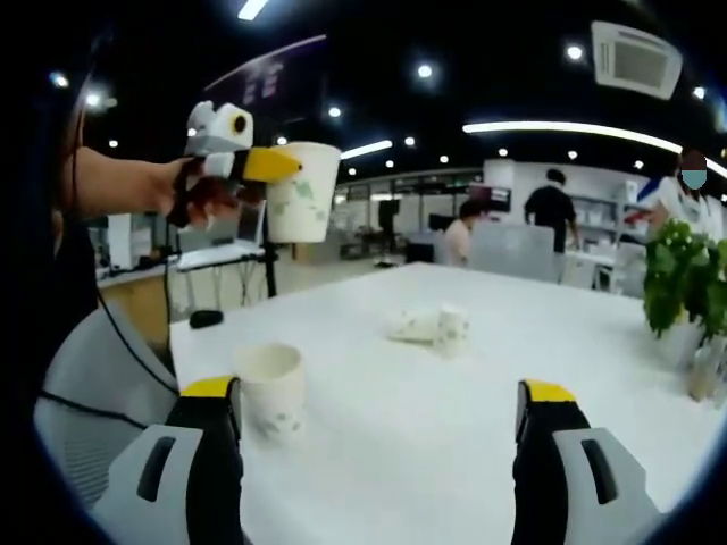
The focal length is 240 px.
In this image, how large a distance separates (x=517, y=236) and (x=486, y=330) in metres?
0.765

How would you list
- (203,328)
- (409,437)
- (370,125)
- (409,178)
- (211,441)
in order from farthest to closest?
(409,178), (370,125), (203,328), (409,437), (211,441)

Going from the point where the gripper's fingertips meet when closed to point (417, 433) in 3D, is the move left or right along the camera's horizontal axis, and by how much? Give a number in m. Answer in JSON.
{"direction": "right", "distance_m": 0.036}

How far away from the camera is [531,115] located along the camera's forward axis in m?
2.444

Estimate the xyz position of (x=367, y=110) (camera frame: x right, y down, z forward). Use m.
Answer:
(-0.128, -2.667, 3.222)

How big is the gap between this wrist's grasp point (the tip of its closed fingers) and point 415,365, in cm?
26.8

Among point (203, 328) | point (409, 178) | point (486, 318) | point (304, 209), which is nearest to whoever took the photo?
point (304, 209)

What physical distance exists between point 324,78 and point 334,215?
15.938 feet

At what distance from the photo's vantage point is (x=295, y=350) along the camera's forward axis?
0.237 m

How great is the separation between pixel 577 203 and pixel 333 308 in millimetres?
5096

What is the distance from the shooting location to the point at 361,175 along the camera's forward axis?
5175 millimetres

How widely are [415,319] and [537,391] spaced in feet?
1.160

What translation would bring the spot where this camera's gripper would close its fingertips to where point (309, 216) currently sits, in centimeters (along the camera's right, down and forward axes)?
(-6.6, -10.5, 6.2)

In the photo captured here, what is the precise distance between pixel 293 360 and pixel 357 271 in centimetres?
459.4

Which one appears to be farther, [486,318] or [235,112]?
[486,318]

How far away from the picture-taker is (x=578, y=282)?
195.9 cm

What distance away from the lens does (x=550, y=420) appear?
0.063 metres

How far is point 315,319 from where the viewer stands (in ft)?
1.837

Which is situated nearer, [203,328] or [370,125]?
[203,328]

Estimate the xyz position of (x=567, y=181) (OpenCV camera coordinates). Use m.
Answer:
(3.829, -1.901, 3.394)

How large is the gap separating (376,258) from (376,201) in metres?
1.267

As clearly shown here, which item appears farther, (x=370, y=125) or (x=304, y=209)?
(x=370, y=125)

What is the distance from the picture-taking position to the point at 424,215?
517.1cm

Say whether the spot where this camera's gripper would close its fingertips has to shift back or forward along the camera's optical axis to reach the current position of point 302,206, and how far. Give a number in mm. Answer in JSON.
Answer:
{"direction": "forward", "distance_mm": 57}

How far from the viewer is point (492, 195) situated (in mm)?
2742

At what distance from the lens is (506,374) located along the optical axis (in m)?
0.323

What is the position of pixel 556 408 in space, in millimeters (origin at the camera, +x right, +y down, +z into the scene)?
(75, 55, 68)
